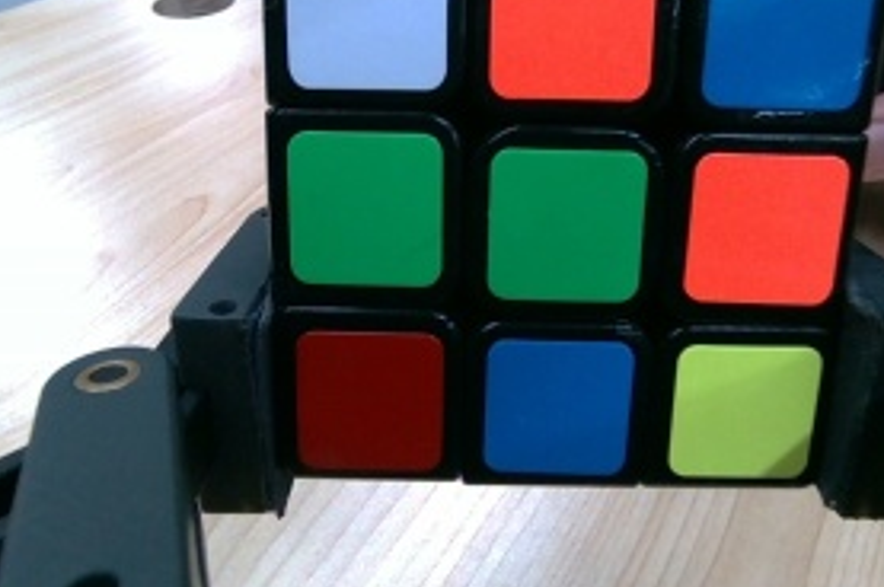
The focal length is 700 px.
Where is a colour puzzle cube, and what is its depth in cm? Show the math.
Position in the image: (572, 78)
Edges: (269, 184), (853, 200)
Span in the image = √((853 - 269)² + (200 - 184)²) = 584 px
Physical span ≈ 6.2 cm
Depth = focal length · physical span / span in the image = 700 · 6.2 / 584 = 7.4 cm
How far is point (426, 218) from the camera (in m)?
0.075
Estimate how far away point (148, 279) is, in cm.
23.6
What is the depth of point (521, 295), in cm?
7.7
